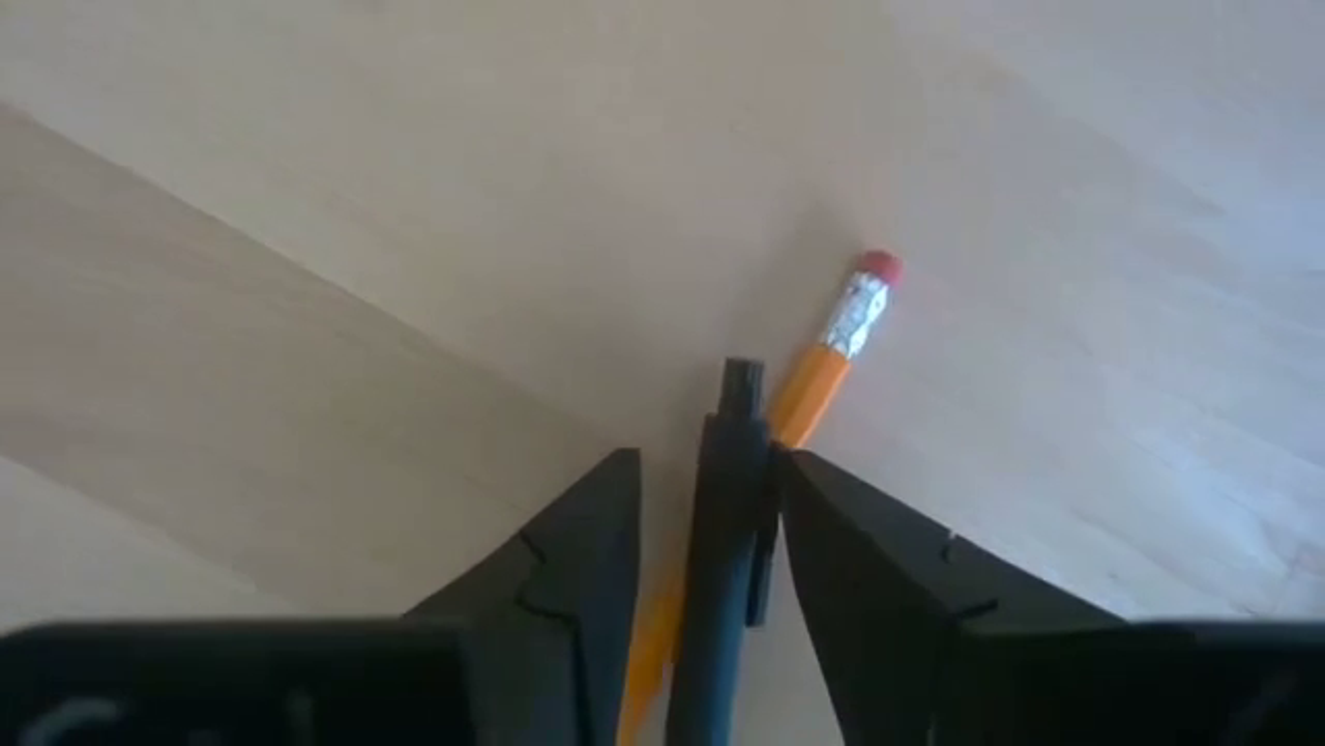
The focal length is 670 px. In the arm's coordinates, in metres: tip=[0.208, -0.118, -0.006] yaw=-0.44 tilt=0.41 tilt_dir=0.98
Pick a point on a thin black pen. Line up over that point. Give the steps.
Thin black pen: pixel (725, 543)
Spot straight below the gripper: (722, 482)
Offset right in the picture ~ 0.001 m
Offset up in the picture ~ -0.009 m
Picture right, in the arm's axes = (cos(yaw), sin(yaw)) = (cos(-0.44), sin(-0.44)) = (0.905, -0.426)
Picture up, in the arm's axes = (-sin(yaw), cos(yaw)) = (0.426, 0.905)
Move = offset right * picture right + offset up * picture up = 0.001 * (0.905, -0.426) + (-0.009) * (0.426, 0.905) = (-0.003, -0.009) m
Target = tip + move = (0.208, -0.118) + (-0.003, -0.009) = (0.205, -0.127) m
Length of the move = sqrt((-0.003)**2 + (-0.009)**2) = 0.009 m
Lined up to begin with (within 0.02 m)? 0.009 < 0.02, so yes
